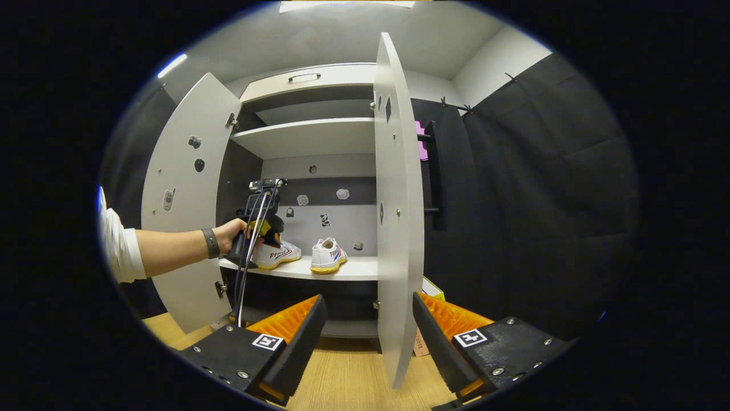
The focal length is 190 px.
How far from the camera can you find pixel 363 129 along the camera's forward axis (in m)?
0.50

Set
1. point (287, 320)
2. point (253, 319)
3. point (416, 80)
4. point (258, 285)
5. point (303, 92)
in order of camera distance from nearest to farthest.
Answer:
point (287, 320), point (253, 319), point (303, 92), point (258, 285), point (416, 80)

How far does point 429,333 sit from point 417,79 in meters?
2.32

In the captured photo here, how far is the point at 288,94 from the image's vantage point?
17.68 inches

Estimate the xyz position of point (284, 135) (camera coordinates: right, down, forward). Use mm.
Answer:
(-254, -266, 487)

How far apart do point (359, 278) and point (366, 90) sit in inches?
24.30

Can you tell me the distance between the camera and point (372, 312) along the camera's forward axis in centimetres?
48.8

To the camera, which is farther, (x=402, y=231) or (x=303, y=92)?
(x=303, y=92)

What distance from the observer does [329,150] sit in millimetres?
656

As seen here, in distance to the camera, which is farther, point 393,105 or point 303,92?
point 303,92

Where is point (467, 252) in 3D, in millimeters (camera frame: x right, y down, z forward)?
(518, 247, 810)

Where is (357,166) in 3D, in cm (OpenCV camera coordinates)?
(-3.3, -19.3, 70.5)

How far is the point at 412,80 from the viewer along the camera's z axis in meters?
1.49

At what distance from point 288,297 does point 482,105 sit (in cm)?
152.0

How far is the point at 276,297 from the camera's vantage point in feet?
1.78

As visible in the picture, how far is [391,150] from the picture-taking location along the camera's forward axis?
21.8 centimetres

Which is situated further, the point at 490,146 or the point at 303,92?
the point at 490,146

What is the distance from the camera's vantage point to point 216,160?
378 mm

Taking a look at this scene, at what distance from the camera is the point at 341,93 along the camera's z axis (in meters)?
0.49

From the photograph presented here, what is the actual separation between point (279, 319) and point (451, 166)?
999 millimetres

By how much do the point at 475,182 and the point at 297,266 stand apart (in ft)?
3.12

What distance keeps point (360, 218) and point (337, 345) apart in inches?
20.78

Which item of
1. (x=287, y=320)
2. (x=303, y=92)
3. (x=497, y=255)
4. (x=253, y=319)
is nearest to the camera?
(x=287, y=320)
